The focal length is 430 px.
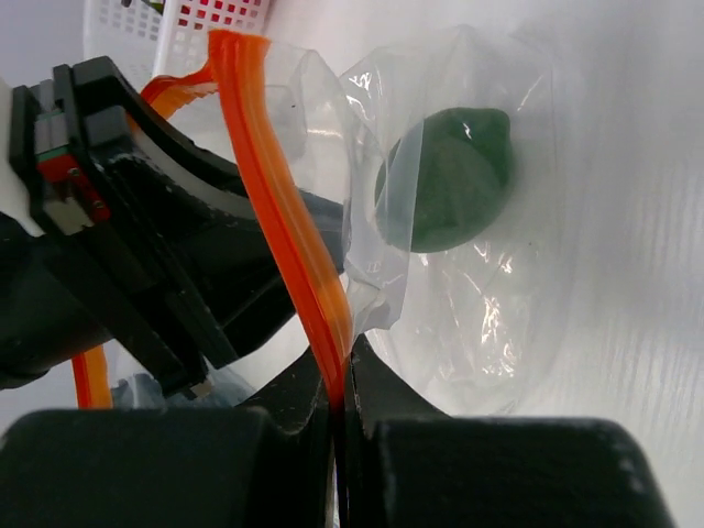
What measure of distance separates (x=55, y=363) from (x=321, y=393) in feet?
0.345

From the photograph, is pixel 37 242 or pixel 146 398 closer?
pixel 37 242

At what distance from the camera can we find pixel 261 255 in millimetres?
154

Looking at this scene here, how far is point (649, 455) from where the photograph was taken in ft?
0.648

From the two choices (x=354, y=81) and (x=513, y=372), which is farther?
(x=354, y=81)

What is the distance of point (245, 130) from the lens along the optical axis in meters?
0.096

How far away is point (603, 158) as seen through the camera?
20.4 cm

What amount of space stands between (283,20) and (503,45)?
23.6cm

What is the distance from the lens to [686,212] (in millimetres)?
182

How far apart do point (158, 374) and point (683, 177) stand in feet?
0.732

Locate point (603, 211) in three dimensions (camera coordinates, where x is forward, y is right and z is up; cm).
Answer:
(20.6, 12.1, 2.7)

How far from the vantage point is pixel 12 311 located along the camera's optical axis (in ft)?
0.397

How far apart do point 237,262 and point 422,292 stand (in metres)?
0.167

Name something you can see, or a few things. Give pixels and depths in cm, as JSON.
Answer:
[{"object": "zip-top bag", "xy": [484, 297], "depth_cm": 25.7}]

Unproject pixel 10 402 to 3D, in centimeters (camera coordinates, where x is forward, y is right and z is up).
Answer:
(64.2, -51.4, -20.2)

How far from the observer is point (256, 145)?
9.6 centimetres

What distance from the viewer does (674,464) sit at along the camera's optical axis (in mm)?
191

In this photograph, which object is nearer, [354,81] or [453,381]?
[453,381]
